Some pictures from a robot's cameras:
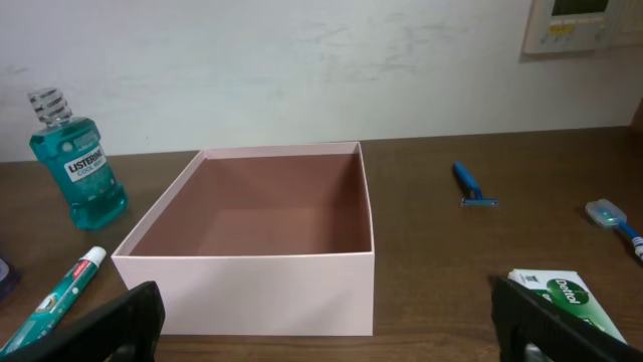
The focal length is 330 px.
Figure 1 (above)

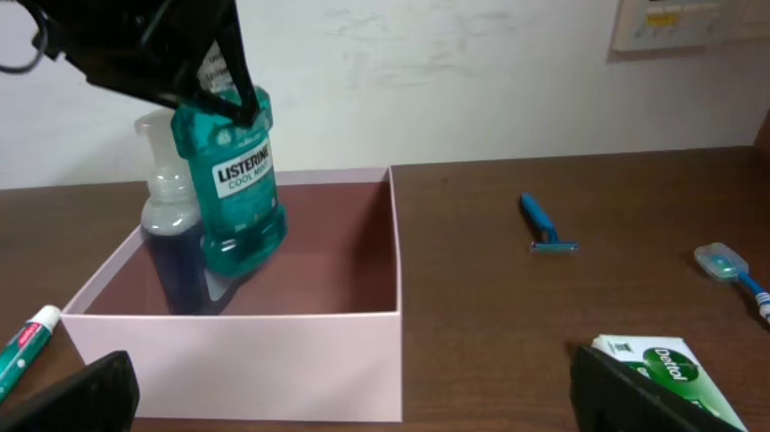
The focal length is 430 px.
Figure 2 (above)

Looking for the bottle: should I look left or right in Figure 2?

Left

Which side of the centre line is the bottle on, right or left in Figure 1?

Left

